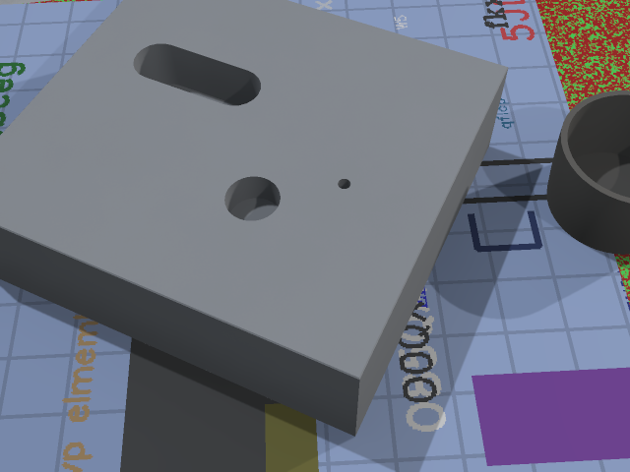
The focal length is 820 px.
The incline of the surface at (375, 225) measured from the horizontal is 0°.
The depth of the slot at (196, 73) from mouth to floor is 2.7 cm.
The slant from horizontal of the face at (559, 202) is 85°.
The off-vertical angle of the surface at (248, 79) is 0°.
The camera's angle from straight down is 35°.
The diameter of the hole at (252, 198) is 2.3 cm.
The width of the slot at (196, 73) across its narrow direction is 2.4 cm.
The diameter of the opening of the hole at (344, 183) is 0.6 cm.
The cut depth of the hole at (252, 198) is 1.5 cm.
